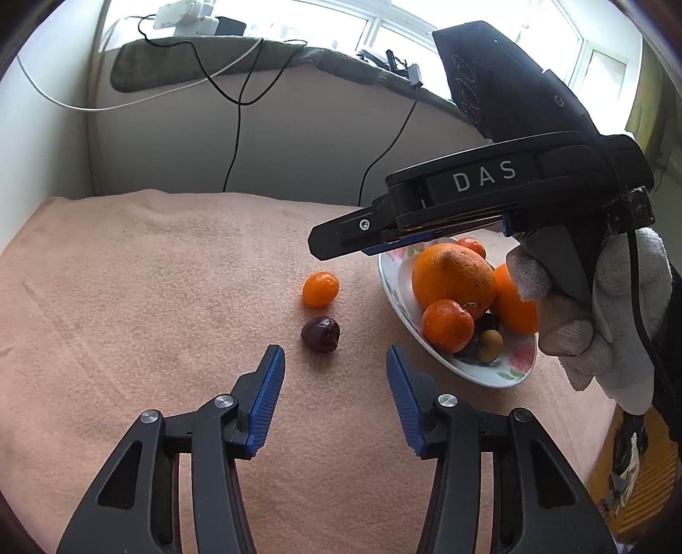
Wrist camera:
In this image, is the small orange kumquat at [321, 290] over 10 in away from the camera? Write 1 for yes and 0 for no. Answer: 0
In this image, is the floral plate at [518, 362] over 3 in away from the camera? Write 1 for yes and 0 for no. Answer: 1
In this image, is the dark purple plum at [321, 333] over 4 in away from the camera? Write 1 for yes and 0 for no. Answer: 1
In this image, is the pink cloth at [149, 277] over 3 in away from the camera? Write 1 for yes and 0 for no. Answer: 1
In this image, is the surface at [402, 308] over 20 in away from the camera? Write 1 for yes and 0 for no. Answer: 0
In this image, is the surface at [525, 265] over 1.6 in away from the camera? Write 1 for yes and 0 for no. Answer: 1
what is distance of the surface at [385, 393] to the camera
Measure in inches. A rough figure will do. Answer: ~6 in
